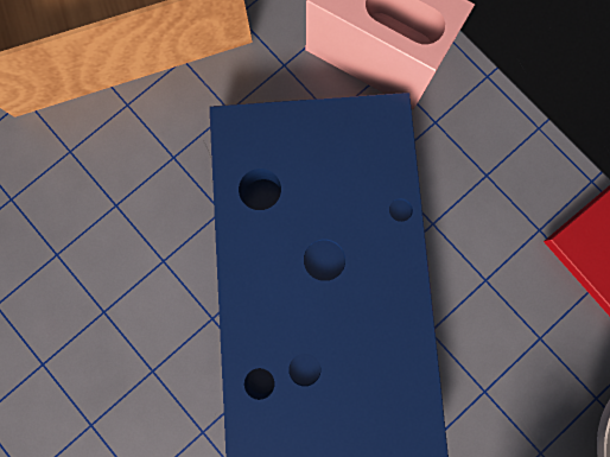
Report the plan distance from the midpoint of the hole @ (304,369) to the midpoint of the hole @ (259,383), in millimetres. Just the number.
24
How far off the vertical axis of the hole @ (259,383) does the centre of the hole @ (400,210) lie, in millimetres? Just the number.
118
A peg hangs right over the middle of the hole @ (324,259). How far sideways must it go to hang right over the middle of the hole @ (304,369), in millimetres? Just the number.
58
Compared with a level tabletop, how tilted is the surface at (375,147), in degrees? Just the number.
0
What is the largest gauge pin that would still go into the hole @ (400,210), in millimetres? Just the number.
13
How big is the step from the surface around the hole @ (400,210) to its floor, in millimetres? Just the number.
3
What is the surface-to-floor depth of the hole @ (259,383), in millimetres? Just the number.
15
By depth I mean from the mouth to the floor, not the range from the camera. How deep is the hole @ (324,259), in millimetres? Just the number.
5
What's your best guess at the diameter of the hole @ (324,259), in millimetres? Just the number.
22
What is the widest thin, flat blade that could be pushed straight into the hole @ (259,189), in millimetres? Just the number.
23
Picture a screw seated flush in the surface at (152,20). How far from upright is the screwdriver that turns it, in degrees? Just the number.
90
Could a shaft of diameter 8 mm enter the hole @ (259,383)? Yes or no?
yes
